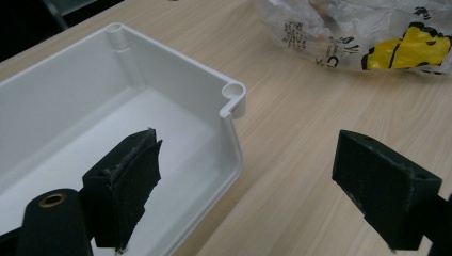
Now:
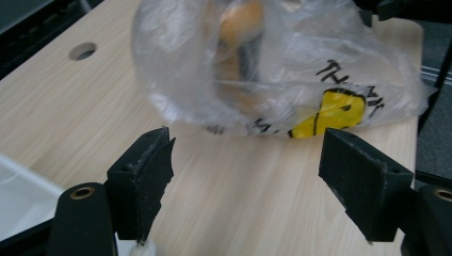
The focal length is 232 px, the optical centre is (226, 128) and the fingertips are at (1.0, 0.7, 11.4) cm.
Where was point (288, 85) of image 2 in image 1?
[377, 7]
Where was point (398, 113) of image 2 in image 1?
out of view
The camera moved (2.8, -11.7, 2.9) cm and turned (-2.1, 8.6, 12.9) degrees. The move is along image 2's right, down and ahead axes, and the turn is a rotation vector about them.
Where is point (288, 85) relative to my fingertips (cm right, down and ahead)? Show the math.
Same point in image 1: (377, 7)
Lens distortion: small
Corrected for the turn = (377, 7) rotated by (2.1, -8.6, -12.9) degrees = (305, -20)
Parallax in y = -20 - 85 = -105 px
Pixels from centre = -20 - 128 = -148 px
Depth = (focal length * move down - pixels from centre * move ahead) / parallax = (232 * (-11.7) - (-148) * 2.9) / (-105) = (-2714.4 - (-429.2)) / (-105) = -2285.2 / (-105) = 21.8 cm
Right of the camera = (x - centre x) * depth / focal length = (288 - 226) * 21.8 / 232 = 5.8 cm
Down from the camera = (y - centre y) * depth / focal length = (85 - 128) * 21.8 / 232 = -4.0 cm
From the fingertips = (right, down, depth) - fingertips = (5.8, -4.0, 21.8) - (1.0, 0.7, 11.4) = (4.8, -4.7, 10.4) cm
Is that point where the fingertips would close? no
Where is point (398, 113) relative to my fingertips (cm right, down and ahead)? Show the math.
Same point in image 1: out of view, so can't triangulate
Depth: about 26.1 cm
Right of the camera: about 19.6 cm
Down from the camera: about -1.7 cm
From the fingertips = (right, down, depth) - fingertips = (19.6, -1.7, 26.1) - (1.0, 0.7, 11.4) = (18.6, -2.4, 14.7) cm
Is that point where the fingertips would close? no
